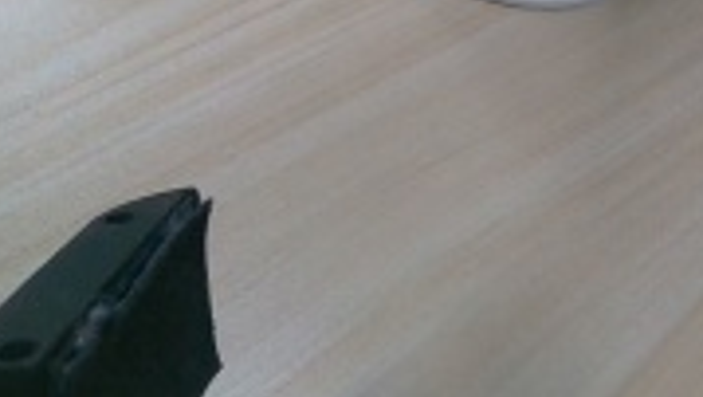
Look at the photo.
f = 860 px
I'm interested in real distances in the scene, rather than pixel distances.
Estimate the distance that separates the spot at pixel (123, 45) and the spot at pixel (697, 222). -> roughly 0.130 meters
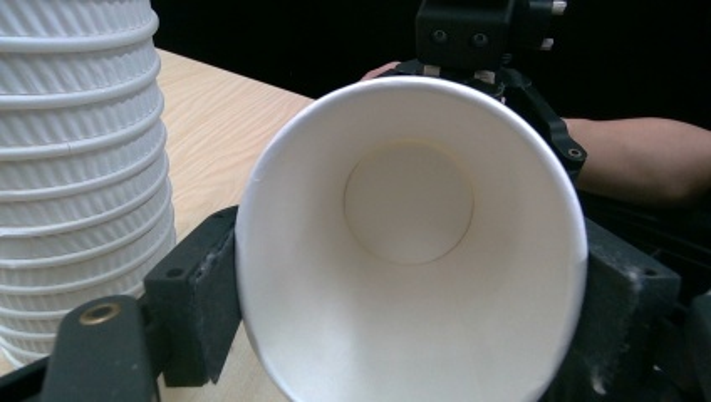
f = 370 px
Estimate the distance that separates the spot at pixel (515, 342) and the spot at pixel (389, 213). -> roughly 0.056 meters
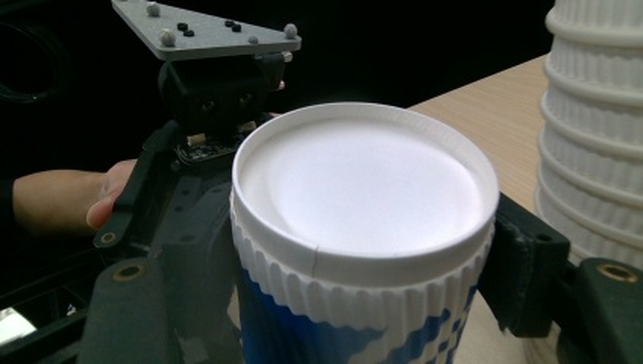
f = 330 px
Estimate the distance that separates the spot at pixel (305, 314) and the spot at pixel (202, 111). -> roughly 0.120 meters
